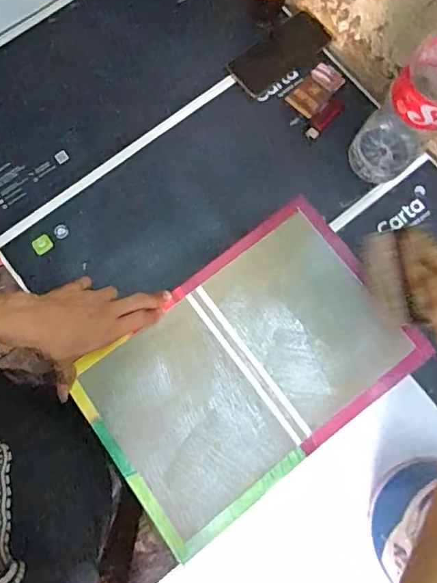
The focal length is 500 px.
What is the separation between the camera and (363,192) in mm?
772

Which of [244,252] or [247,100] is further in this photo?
[247,100]

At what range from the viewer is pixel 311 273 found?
2.011 feet

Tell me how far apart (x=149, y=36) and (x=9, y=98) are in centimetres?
25.7

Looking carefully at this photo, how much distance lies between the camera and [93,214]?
74.7cm

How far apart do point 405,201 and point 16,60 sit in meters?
0.672

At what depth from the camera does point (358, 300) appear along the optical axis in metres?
0.604

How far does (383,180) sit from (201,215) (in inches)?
11.08

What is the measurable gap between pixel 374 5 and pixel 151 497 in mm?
717

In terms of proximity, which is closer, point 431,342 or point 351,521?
point 431,342

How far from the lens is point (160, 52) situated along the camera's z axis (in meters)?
0.806

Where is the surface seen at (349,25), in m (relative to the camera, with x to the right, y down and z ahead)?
(0.207, -0.425, 0.770)

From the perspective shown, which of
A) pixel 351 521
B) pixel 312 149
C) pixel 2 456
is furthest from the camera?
pixel 312 149

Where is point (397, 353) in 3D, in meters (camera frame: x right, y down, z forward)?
(0.201, 0.065, 0.594)

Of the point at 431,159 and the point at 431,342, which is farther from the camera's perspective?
the point at 431,159

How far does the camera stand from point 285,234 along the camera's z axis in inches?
24.13

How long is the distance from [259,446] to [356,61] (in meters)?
0.622

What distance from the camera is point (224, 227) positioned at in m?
0.776

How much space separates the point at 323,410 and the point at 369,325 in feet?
0.362

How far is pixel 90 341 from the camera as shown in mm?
516

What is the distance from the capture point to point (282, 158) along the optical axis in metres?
0.788

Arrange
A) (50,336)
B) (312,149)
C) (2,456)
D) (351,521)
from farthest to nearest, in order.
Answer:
(312,149) → (351,521) → (50,336) → (2,456)

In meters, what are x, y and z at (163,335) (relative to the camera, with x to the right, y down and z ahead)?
(-0.068, 0.049, 0.603)
